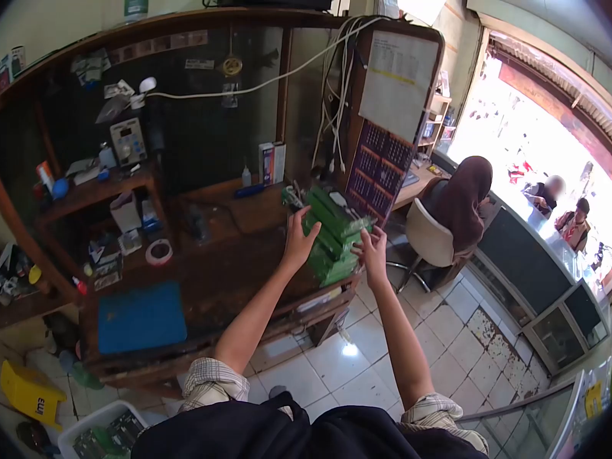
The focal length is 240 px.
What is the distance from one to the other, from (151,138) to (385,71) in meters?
0.521

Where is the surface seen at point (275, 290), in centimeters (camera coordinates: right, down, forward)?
(-5.5, 11.0, 41.2)

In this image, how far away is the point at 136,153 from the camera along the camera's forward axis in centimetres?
44.4

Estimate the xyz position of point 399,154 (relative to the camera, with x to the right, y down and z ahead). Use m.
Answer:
(0.193, -0.153, 0.440)

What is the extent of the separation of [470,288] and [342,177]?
1.811 meters

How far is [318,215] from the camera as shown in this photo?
1.947 feet

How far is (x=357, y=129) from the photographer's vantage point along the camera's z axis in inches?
20.23

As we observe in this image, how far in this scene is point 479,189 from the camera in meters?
0.843

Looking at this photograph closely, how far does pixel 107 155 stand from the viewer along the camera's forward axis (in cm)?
41.9

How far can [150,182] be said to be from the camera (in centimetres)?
45.4

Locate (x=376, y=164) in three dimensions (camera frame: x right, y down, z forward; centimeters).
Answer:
(16.0, -14.7, 50.3)

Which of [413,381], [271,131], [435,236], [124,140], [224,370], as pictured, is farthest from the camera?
[435,236]

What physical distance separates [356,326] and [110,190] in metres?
1.382

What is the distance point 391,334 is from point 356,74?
0.531 metres

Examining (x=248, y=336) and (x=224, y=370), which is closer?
(x=224, y=370)

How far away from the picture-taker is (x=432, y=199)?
1096mm

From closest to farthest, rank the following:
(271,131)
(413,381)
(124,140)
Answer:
(413,381) → (124,140) → (271,131)

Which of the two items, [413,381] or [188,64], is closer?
[413,381]

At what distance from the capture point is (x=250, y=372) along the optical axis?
1051 millimetres

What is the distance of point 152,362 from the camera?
0.444 metres

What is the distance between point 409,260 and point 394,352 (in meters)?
1.481

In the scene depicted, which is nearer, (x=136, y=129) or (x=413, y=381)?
(x=413, y=381)

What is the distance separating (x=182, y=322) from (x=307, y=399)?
2.894ft
